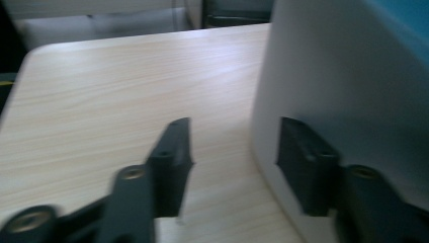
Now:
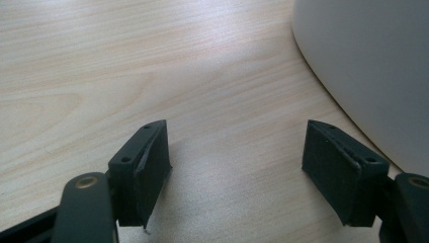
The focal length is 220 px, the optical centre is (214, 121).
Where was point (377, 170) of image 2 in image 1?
on the gripper
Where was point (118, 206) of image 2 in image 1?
on the gripper
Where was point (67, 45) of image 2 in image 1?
out of view
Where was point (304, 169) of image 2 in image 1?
on the gripper
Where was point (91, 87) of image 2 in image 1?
out of view
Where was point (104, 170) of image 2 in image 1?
on the gripper
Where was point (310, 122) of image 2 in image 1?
on the gripper
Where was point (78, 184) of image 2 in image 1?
on the gripper
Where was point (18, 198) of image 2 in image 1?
out of view
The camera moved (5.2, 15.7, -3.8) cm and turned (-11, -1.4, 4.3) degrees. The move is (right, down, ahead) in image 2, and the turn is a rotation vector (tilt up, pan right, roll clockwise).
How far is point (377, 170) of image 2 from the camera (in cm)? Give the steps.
Same point in image 1: it moves with the camera, so can't triangulate
Estimated depth ≈ 6.3 cm
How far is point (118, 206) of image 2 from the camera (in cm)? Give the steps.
Same point in image 1: it moves with the camera, so can't triangulate
Estimated depth ≈ 6.5 cm
